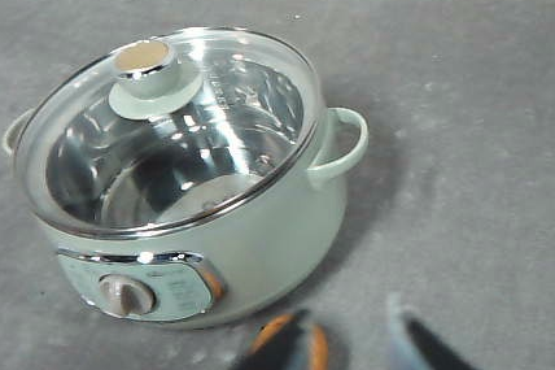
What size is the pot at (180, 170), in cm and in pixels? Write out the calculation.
True span ≈ 21.7 cm
Edges: (54, 247), (325, 108)
Span in pixels = sqrt((325 - 54)^2 + (247 - 108)^2) = 305 px
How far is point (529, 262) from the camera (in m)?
0.489
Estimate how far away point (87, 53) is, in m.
0.787
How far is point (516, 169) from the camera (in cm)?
56.1
